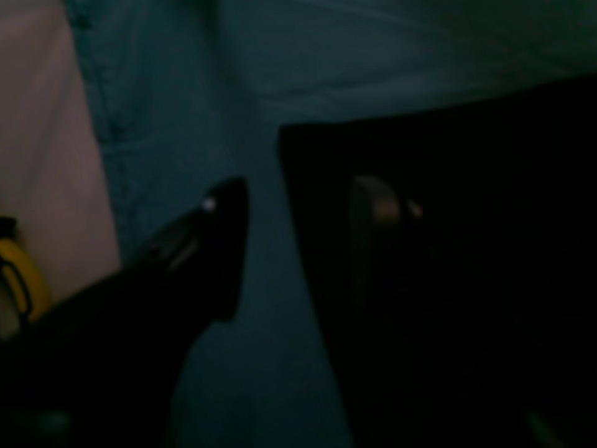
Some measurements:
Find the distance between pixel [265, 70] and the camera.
Around 10.4 inches.
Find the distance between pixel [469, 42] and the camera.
Around 10.7 inches.
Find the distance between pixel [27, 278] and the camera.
Around 9.0 inches.
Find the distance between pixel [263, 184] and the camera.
Around 10.0 inches.
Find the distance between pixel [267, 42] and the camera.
Around 10.6 inches.
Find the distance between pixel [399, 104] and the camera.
Around 10.4 inches.
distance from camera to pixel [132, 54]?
10.4 inches.
